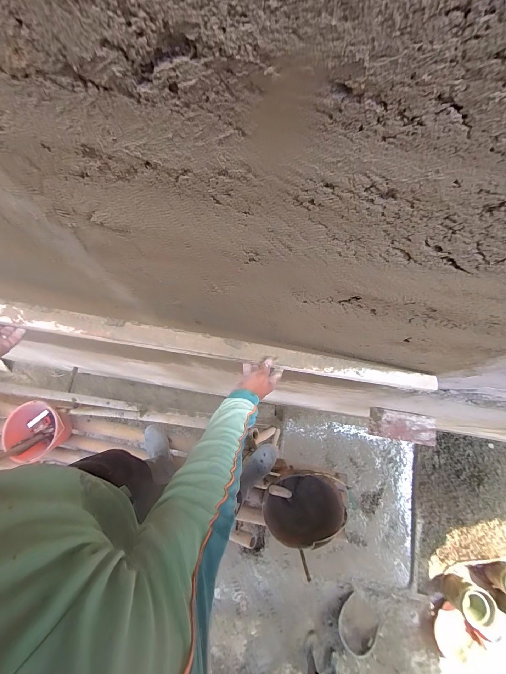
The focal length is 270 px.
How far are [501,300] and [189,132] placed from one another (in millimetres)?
386

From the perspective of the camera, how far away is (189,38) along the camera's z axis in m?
0.143

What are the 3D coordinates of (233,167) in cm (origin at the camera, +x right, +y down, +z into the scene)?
(-1.5, -13.1, 21.1)

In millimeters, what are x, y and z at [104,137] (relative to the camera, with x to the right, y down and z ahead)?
(-111, -149, 204)

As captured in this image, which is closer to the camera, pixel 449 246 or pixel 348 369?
pixel 449 246

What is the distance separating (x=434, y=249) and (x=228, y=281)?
25.2cm

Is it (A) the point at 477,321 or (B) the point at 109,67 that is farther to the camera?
(A) the point at 477,321

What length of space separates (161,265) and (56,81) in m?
0.217

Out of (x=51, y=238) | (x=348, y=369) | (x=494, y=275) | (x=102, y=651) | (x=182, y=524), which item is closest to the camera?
(x=102, y=651)

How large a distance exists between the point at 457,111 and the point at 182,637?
0.372 m

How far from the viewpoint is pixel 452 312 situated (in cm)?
38.2

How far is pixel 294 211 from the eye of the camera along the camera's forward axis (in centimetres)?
24.7

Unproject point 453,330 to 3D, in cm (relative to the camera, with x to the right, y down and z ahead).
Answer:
(32.7, -1.0, 44.8)

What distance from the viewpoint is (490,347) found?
49.3 cm

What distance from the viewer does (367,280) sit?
33.7 cm

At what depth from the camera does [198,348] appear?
24.64 inches

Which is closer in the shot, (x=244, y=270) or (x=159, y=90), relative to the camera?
(x=159, y=90)

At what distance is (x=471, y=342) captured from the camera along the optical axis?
0.487 metres

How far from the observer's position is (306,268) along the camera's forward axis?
33.3 cm

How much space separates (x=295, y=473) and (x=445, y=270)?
0.992 meters

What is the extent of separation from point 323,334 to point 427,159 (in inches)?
16.06

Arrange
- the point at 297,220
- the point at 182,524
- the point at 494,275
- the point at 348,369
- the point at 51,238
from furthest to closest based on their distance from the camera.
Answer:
the point at 348,369 → the point at 51,238 → the point at 182,524 → the point at 494,275 → the point at 297,220

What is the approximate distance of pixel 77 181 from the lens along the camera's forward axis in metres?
0.254
